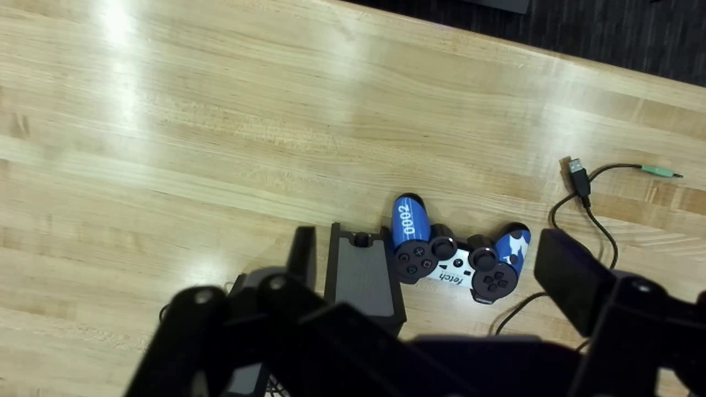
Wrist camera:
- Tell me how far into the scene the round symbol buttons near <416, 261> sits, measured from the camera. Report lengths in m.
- 0.427 m.
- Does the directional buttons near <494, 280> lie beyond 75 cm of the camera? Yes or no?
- No.
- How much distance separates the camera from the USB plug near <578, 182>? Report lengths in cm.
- 43.5 cm.
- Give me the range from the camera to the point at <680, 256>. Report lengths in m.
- 0.470 m.
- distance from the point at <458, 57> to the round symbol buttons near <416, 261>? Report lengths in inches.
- 8.5 in.
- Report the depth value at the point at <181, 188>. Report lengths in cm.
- 45.6 cm.
